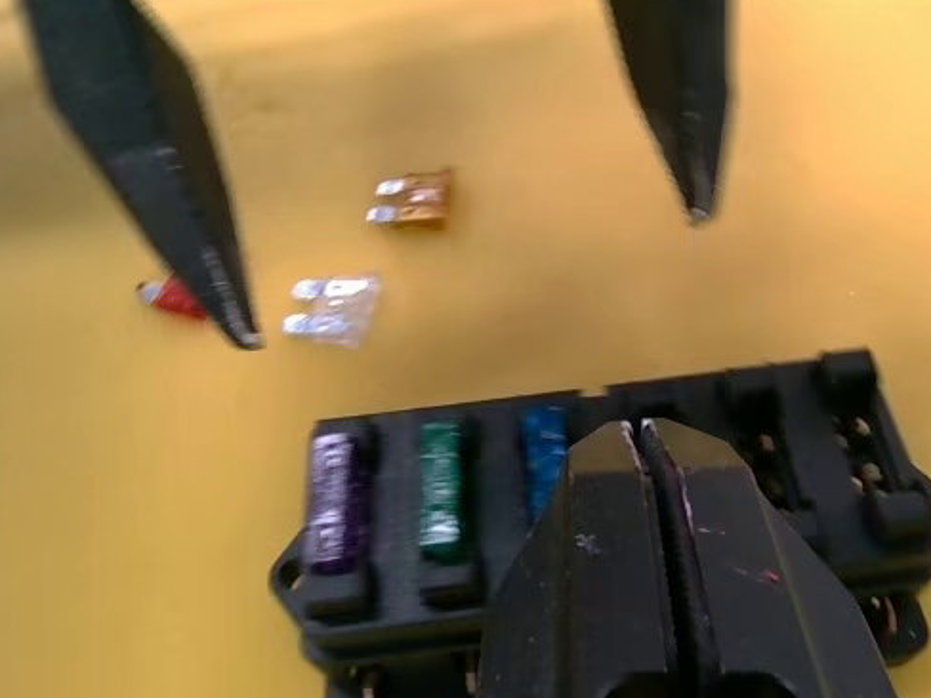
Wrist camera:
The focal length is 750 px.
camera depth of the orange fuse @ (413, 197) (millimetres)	173
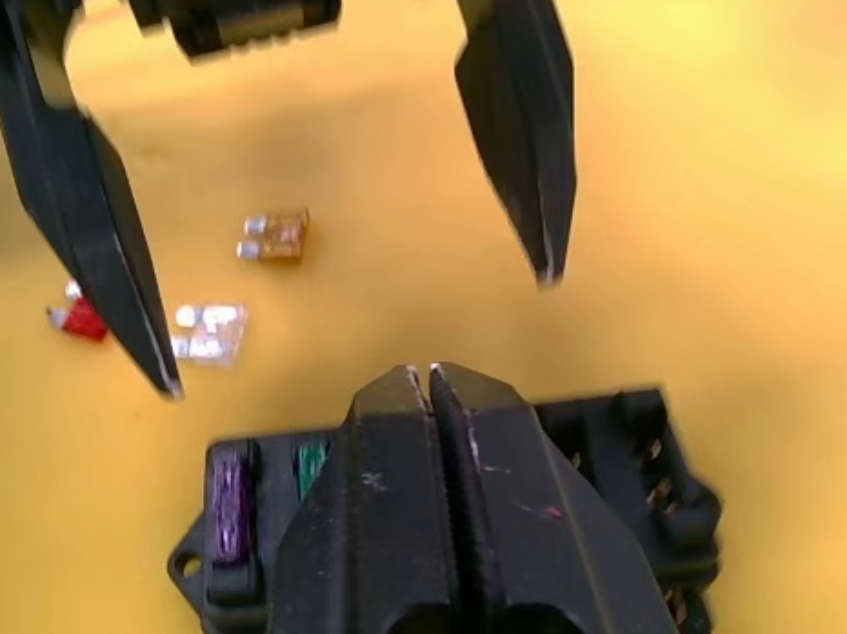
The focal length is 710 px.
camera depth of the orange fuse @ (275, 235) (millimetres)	195
